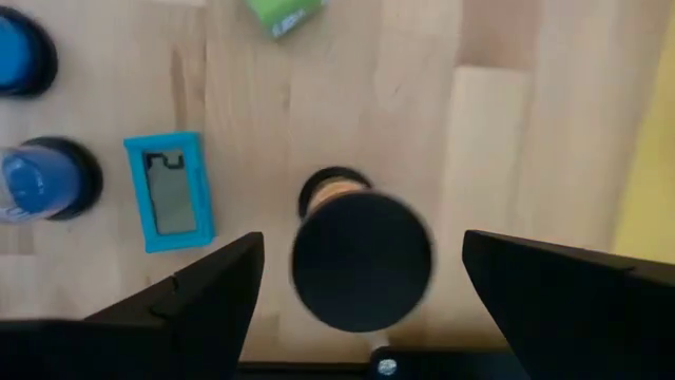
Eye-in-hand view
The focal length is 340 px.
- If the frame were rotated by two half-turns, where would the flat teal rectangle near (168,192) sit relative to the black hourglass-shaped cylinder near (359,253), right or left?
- left
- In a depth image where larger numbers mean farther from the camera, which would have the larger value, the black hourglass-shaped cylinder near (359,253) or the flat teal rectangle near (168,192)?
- the flat teal rectangle
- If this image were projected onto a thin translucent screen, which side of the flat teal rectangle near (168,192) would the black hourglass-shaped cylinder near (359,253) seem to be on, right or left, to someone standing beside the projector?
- right
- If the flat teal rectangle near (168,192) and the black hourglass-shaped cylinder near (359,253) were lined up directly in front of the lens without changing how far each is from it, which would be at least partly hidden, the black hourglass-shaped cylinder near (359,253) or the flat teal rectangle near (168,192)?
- the flat teal rectangle
